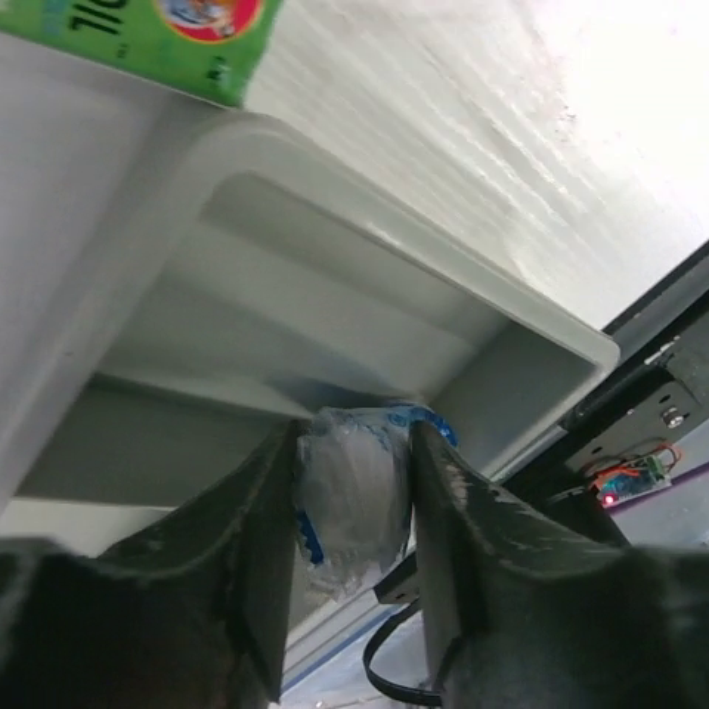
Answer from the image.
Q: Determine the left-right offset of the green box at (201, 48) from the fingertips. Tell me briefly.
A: It comes to 0.8 inches to the left.
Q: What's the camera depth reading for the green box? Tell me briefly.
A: Its depth is about 3.2 inches.
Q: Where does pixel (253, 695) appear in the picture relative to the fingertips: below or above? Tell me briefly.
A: In the picture, pixel (253, 695) is below the fingertips.
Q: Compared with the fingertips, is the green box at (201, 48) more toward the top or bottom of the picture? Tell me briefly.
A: The green box at (201, 48) is closer to the top edge than the fingertips.
